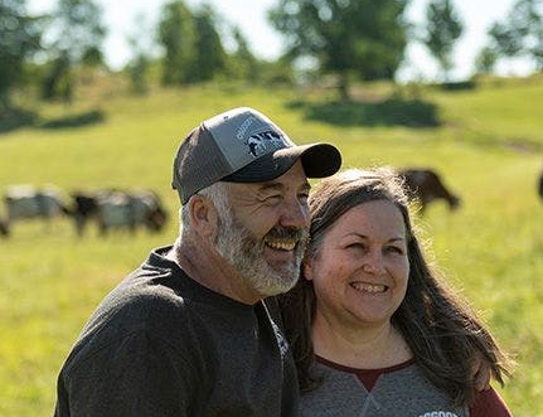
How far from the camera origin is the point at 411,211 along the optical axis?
4.00m

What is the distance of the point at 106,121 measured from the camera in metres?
71.3

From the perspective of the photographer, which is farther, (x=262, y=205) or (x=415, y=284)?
(x=415, y=284)

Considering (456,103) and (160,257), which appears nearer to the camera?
(160,257)

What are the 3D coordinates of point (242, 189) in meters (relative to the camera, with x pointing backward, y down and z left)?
(-3.16, -0.06, 0.10)

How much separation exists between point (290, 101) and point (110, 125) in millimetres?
13892

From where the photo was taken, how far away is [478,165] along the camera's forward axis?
4344 cm

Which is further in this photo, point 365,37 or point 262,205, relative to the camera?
point 365,37

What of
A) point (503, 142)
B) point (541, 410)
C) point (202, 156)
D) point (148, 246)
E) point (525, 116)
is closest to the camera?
point (202, 156)

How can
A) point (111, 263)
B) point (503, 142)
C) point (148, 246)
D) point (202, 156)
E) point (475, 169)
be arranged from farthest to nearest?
point (503, 142), point (475, 169), point (148, 246), point (111, 263), point (202, 156)

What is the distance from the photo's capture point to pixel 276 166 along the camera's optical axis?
3142 mm

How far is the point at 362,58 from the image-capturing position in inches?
2989

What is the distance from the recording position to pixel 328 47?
77077 mm

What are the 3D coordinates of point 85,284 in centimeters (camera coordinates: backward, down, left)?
(-1786, 140, 345)

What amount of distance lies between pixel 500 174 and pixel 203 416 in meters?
35.2

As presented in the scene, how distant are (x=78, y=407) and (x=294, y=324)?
1.16m

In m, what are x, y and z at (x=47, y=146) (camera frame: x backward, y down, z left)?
(-58.70, -3.79, 13.73)

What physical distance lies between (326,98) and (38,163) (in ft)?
92.7

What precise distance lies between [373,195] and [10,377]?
889 centimetres

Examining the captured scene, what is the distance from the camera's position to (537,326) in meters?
11.2

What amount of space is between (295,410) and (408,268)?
34.6 inches

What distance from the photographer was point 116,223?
1186 inches

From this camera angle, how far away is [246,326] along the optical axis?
3.12 metres
